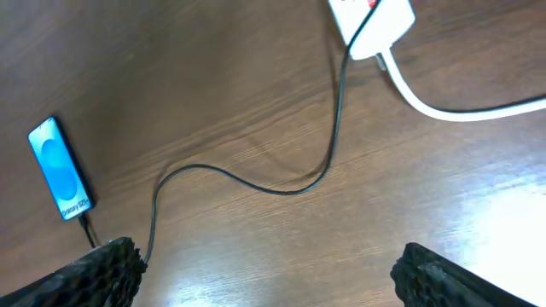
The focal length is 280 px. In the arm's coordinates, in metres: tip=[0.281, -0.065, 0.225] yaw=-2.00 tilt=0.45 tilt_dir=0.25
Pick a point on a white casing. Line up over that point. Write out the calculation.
White casing: at (391, 21)
Going straight down, the gripper lands at: (331, 166)
Gap right in the picture ≈ 0.056 m
Gap up in the picture ≈ 0.148 m
Picture right, in the arm's axes = (cos(yaw), sin(yaw)) = (cos(-2.00), sin(-2.00)) = (-0.416, -0.909)
Picture up, in the arm's axes = (-sin(yaw), cos(yaw)) = (0.909, -0.416)
Move = gap right × picture right + gap up × picture up = 0.056 × (-0.416, -0.909) + 0.148 × (0.909, -0.416) = (0.111, -0.112) m
Goal = tip + move = (0.281, -0.065) + (0.111, -0.112) = (0.392, -0.177) m
Length of the move = √(0.111² + (-0.112)²) = 0.158 m
Lined up to begin with (within 0.02 m)? 0.158 ≥ 0.02, so no
